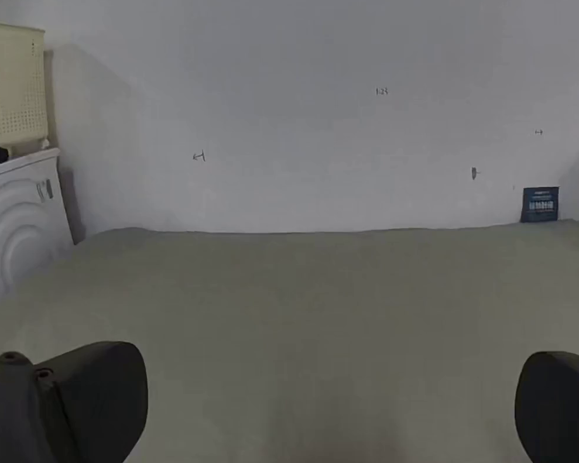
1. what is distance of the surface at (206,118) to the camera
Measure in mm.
About 1094 mm.
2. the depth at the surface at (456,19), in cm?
About 85.2 cm.
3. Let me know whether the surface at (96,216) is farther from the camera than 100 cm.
Yes.
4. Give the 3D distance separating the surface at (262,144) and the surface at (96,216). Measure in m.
About 0.812 m.
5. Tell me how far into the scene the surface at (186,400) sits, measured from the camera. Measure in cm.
About 46.6 cm.
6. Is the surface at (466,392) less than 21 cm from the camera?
No.
